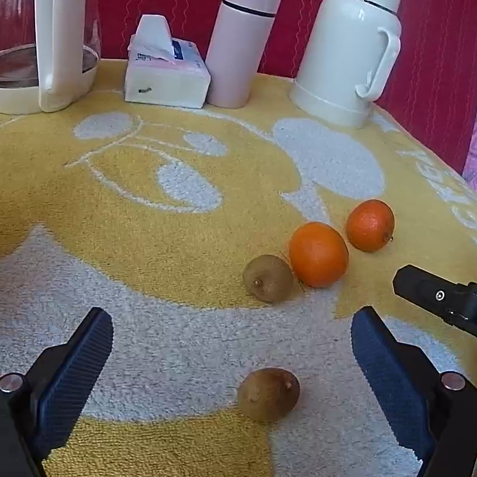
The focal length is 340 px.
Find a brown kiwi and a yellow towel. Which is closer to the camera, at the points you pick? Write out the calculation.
Brown kiwi: at (268, 279), depth ≈ 19.0 cm
Yellow towel: at (138, 210), depth ≈ 23.4 cm
Compare the depths: 19.0 < 23.4
Closer: brown kiwi
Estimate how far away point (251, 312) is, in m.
0.193
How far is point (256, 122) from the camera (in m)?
0.383
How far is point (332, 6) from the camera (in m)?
0.387
